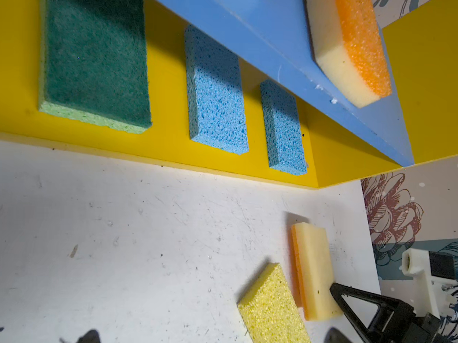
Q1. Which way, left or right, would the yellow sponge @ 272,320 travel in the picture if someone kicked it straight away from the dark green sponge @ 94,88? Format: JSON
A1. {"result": "right"}

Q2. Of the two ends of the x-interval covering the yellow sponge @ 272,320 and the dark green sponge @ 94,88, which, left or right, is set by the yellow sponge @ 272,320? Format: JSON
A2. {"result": "right"}

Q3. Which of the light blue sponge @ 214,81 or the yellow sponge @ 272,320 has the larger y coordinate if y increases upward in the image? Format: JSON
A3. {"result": "the light blue sponge"}

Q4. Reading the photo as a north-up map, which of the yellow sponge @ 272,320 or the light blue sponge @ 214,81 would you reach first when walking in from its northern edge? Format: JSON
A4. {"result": "the light blue sponge"}

